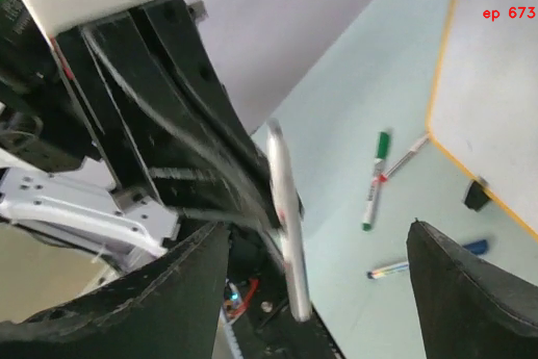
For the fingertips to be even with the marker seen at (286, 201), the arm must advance 3 centimetres.
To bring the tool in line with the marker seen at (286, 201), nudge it left.
